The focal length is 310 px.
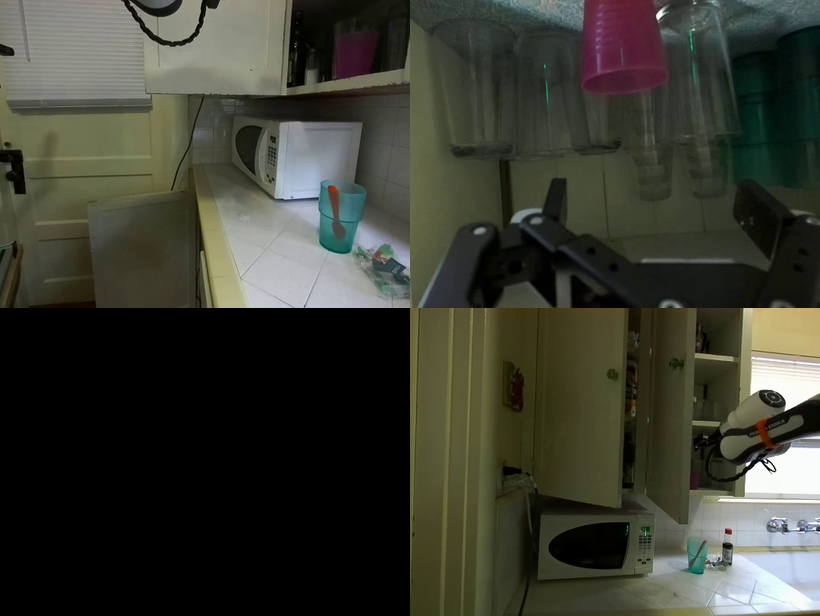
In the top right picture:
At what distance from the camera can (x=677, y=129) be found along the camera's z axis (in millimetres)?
299

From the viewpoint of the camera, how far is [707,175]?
1.619 ft

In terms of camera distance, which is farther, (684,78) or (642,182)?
(642,182)

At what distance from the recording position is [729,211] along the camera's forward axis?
0.536 meters

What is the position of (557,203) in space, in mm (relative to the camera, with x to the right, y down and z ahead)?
(-24, 21, 127)

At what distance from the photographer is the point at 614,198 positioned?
20.85 inches

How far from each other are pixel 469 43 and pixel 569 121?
0.135m

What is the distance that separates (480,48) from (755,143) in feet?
1.297

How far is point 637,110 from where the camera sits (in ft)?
1.325

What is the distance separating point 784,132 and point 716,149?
92mm

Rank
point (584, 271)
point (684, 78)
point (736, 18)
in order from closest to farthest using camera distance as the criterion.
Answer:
point (584, 271), point (684, 78), point (736, 18)

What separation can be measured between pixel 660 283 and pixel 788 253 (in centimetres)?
4.2

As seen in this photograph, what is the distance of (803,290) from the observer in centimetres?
7.8

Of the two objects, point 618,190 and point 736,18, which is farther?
point 618,190

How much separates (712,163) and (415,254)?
0.403 meters

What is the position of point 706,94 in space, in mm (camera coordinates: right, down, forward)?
(84, -55, 299)

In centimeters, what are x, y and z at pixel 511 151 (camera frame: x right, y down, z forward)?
(-11.6, -0.3, 34.2)

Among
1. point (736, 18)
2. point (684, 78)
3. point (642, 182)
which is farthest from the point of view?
point (642, 182)

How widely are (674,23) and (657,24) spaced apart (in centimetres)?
5.3

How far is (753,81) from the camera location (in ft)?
1.583

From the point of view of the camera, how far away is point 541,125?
35.4 cm

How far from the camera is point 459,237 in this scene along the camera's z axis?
0.328 ft

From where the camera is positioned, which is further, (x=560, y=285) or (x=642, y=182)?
(x=642, y=182)
